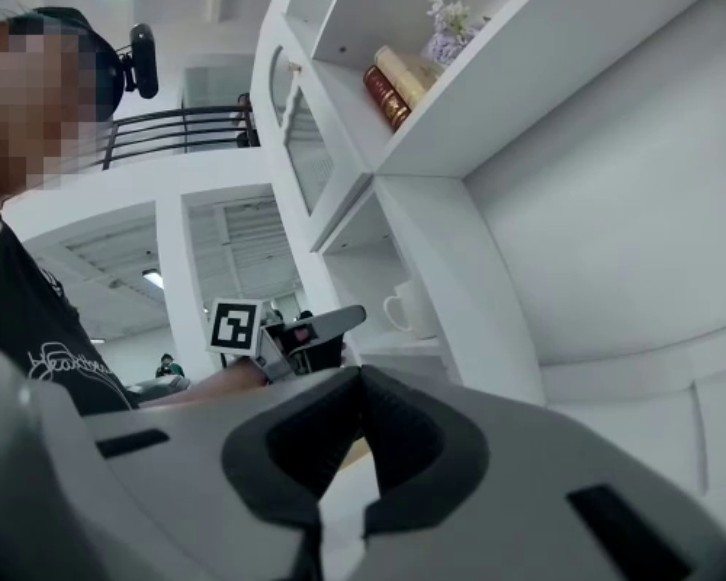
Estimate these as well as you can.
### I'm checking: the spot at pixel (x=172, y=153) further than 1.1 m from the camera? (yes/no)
Yes

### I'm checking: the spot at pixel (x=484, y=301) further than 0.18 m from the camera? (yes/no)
Yes

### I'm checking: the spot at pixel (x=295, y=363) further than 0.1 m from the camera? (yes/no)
Yes

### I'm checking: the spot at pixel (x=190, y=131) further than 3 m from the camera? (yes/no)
No

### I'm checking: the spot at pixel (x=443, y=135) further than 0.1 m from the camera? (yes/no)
Yes

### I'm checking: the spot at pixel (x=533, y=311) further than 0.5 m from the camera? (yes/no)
No

